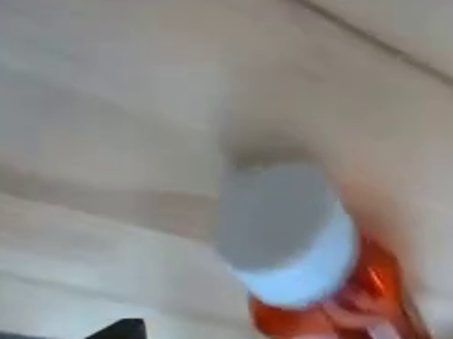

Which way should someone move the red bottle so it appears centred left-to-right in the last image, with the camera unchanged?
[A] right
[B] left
[B]

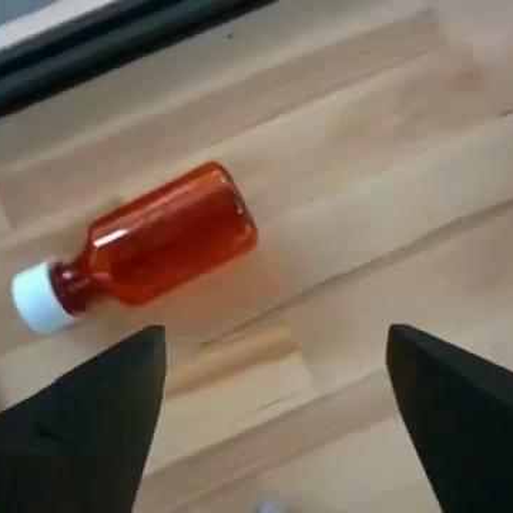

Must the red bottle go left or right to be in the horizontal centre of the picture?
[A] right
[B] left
[A]

